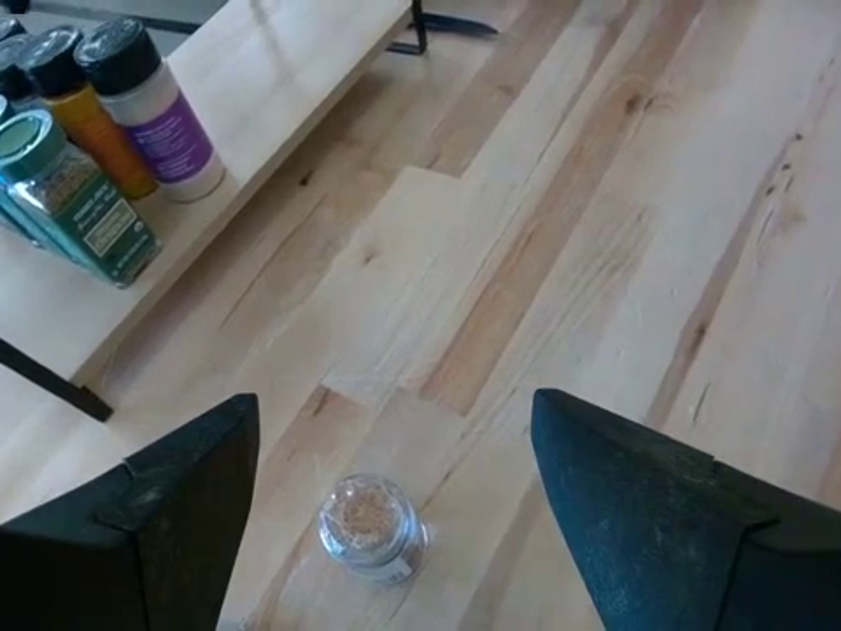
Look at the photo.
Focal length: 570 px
If I push the green-lidded jar at (58, 184) from its right side, will it move away from the centre or toward the centre of the photo? away from the centre
If x were measured leftward from the right edge, which of the black lid at (116, 53) and the image centre would have the higher x, the object or the centre? the object
